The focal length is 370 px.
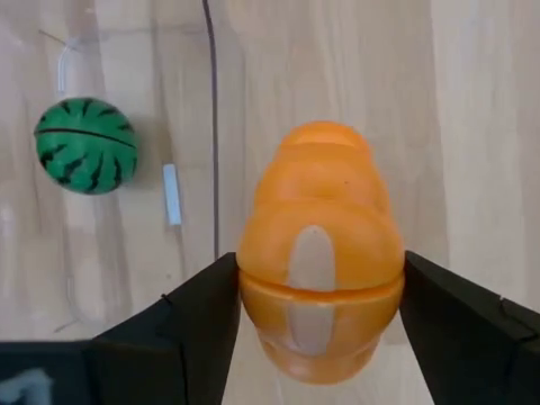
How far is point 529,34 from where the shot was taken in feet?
0.720

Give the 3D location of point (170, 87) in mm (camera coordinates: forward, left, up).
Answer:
(264, 71, 83)

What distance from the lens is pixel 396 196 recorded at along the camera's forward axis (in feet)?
0.791

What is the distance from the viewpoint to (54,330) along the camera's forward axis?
29.8 cm

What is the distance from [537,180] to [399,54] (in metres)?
0.119

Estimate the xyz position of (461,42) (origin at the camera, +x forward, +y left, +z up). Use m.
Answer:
(0.227, -0.122, 0.102)

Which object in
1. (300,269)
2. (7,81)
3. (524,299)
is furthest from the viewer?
(7,81)

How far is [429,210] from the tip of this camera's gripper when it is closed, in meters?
0.159

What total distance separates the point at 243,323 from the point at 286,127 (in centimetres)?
14.4

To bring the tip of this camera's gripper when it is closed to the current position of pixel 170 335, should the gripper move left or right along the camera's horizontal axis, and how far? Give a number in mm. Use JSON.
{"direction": "left", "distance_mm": 31}

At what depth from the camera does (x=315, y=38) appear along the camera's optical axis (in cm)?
24.3

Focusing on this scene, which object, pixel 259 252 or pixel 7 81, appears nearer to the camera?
pixel 259 252

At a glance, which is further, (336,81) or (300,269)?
(336,81)

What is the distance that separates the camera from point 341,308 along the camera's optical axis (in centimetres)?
7.4

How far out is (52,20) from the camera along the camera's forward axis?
0.278m

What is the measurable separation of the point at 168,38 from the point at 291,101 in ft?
0.330

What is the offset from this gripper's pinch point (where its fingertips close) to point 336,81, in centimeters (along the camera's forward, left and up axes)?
(13.4, -3.1, 10.0)

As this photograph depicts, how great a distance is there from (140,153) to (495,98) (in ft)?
0.805

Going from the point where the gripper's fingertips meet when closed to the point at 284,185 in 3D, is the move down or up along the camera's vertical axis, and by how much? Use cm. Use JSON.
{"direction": "up", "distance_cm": 2.3}

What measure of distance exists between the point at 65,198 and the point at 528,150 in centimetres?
32.9

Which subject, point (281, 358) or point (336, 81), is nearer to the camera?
point (281, 358)

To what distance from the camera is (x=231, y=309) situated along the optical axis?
8.9 centimetres

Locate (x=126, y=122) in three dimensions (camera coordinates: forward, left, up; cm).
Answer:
(24.0, 9.3, 5.2)

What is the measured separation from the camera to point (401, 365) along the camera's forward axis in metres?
0.249

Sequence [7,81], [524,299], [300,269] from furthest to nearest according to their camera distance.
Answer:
[7,81]
[524,299]
[300,269]

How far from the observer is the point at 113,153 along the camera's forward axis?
0.225m

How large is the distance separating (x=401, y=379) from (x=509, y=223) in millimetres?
129
